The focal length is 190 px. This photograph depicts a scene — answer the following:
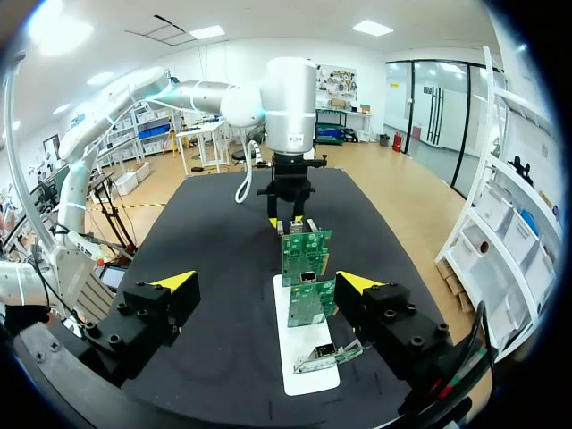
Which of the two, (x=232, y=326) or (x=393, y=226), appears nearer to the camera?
(x=232, y=326)

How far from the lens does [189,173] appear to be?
2.685 metres

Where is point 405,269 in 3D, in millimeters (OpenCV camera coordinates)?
(292, 137, 328)

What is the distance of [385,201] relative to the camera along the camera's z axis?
6.258 feet

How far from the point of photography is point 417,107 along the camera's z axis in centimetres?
274.1

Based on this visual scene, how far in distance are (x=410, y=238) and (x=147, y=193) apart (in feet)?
10.556

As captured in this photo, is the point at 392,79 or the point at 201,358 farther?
the point at 392,79

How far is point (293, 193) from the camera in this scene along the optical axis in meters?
0.374

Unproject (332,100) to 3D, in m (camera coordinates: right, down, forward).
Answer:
(1.400, -2.543, 3.792)

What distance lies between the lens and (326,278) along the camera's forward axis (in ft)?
1.116

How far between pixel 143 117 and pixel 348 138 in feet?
16.023

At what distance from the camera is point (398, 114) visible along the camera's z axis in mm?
3510

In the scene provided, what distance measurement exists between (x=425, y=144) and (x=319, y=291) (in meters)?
4.290

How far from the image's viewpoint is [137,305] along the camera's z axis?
5.5 cm

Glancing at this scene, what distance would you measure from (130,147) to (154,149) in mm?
706

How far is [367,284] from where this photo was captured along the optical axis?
0.266 feet

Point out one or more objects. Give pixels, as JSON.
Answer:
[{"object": "white holder", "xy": [304, 380]}]
